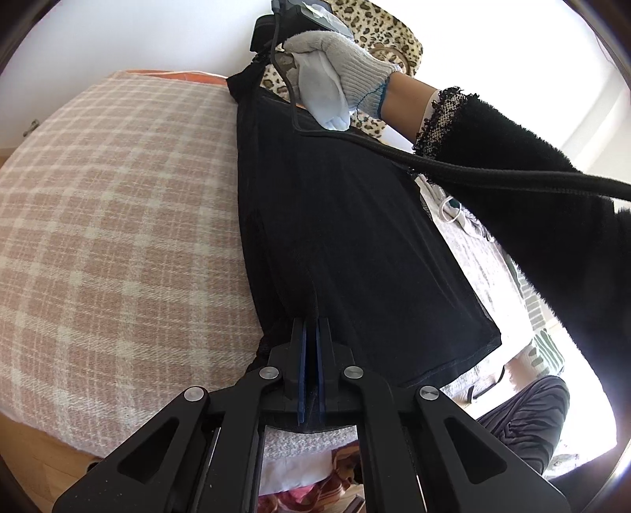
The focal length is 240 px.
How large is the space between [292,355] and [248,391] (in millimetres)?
24

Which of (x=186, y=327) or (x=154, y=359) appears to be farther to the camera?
(x=186, y=327)

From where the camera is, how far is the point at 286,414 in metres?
0.062

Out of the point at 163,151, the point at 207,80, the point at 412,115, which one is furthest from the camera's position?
the point at 207,80

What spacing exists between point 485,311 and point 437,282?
4.66 inches

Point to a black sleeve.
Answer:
[536, 227]

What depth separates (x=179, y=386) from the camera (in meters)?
0.114

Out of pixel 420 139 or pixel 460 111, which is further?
pixel 420 139

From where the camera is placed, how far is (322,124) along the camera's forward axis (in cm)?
23.1

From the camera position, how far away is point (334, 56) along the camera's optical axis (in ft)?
0.573

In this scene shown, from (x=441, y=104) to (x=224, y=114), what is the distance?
12.62 inches

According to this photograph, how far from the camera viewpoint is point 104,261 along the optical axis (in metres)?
0.127

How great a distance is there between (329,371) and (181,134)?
312 mm

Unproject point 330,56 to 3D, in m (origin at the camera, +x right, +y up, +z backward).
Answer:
(0.020, 0.204, -0.177)

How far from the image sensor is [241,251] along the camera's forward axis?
0.198 metres

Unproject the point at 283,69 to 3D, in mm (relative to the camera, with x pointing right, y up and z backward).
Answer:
(-31, 220, -214)

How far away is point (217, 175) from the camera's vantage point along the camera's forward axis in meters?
0.235

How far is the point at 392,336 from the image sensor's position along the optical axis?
20.5 cm
